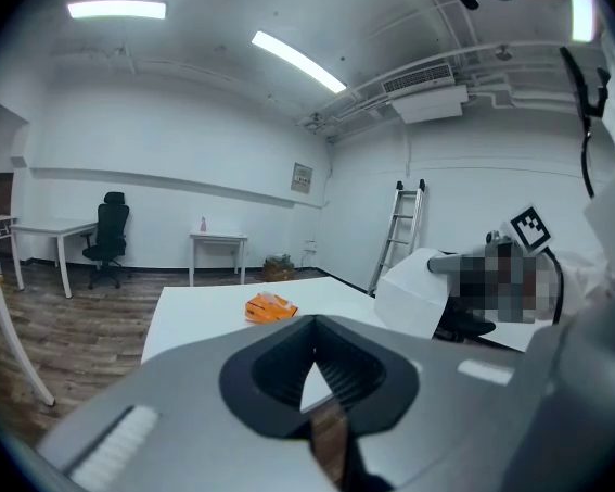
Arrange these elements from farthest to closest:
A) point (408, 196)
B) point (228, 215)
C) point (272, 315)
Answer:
point (228, 215) > point (408, 196) > point (272, 315)

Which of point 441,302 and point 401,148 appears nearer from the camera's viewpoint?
point 441,302

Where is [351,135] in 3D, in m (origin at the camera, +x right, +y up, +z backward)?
(0.806, 2.014, -2.566)

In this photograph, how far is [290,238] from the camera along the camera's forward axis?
9.639 ft

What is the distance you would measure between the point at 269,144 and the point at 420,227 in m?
2.474

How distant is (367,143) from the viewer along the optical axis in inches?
92.01

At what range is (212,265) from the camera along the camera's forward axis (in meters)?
2.290

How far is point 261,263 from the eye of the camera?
2754 millimetres

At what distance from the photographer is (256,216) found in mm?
2523

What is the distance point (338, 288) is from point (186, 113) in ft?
8.957

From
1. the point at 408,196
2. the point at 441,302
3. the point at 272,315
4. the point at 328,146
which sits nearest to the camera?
the point at 441,302

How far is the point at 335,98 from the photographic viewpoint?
171.2cm

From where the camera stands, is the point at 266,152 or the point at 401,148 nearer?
the point at 401,148

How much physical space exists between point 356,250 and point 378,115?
2166 millimetres

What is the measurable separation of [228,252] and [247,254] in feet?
1.035

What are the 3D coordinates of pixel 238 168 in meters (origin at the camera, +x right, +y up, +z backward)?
(-1.009, 1.109, -2.135)

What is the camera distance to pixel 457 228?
1.439 meters

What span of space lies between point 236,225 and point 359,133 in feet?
8.487

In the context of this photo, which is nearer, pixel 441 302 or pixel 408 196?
pixel 441 302

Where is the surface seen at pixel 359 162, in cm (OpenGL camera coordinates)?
(87.0, 139.9, -247.8)

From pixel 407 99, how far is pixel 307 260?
293.9cm

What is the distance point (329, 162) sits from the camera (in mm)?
3004

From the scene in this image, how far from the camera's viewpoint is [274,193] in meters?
2.563
